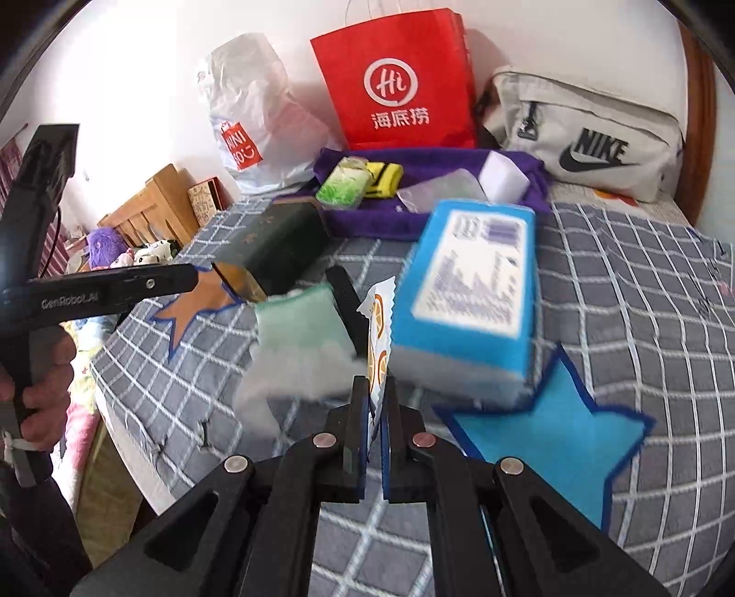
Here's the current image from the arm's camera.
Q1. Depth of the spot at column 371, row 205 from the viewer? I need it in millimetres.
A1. 362 mm

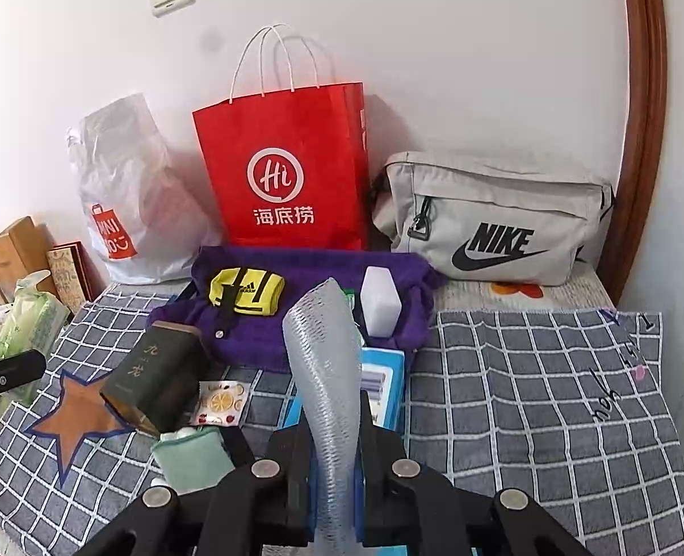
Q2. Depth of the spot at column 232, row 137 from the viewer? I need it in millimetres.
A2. 460 mm

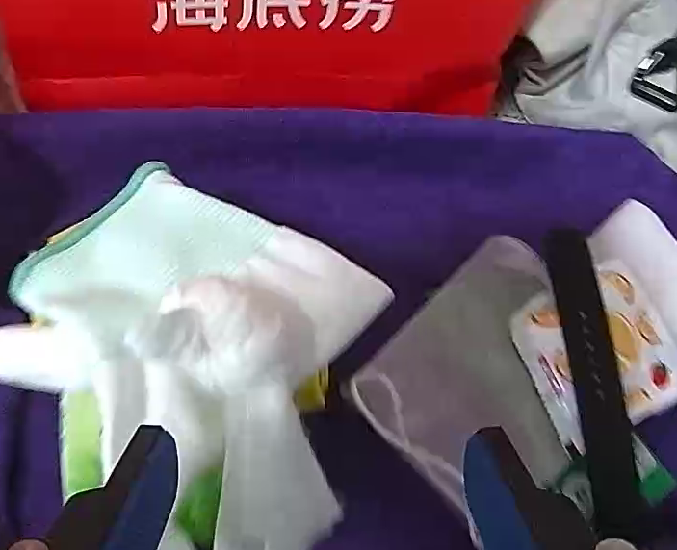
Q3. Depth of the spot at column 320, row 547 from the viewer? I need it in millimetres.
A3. 186 mm

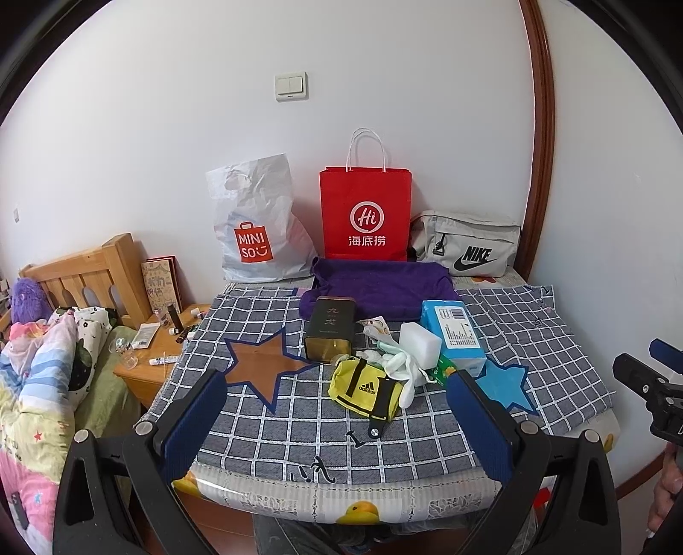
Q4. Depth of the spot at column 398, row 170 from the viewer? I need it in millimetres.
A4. 643 mm

